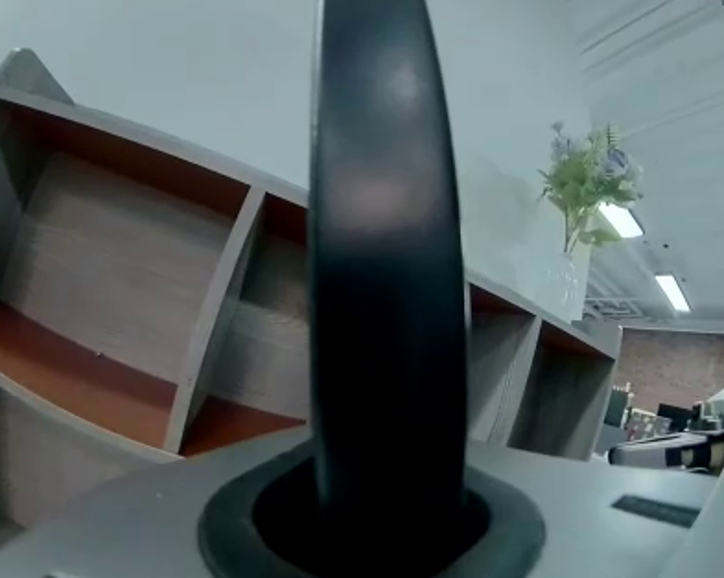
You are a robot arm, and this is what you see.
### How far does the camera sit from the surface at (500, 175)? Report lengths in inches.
17.8 inches

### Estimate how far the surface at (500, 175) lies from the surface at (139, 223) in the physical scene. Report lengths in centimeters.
55.4 centimeters

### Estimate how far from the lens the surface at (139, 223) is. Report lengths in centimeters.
26.6 centimeters

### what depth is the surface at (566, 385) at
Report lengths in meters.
0.427 meters

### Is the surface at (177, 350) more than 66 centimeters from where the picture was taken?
nope

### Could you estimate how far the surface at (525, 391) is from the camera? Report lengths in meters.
0.459 meters

